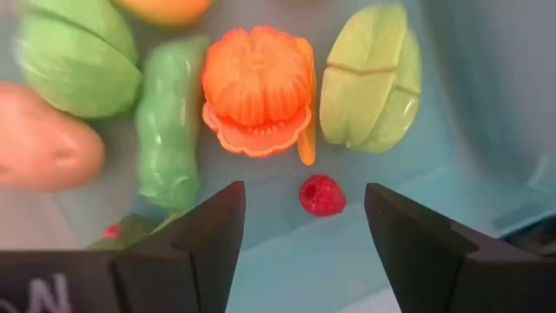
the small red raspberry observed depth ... 156 millimetres
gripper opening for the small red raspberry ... 26 millimetres
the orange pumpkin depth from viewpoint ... 124 millimetres
